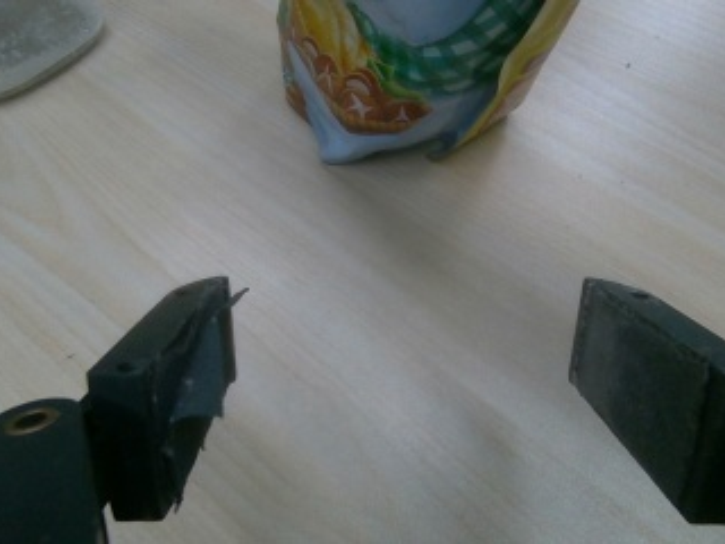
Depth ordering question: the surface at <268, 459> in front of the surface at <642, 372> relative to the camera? Nope.
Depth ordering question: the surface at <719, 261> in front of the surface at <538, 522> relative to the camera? Nope.
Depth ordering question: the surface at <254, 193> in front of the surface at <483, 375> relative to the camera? Nope.
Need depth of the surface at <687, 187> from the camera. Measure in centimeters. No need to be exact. ~17 centimeters.
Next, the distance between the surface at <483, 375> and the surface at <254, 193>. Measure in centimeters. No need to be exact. ~9 centimeters.
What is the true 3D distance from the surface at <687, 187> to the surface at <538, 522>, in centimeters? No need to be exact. ~13 centimeters.
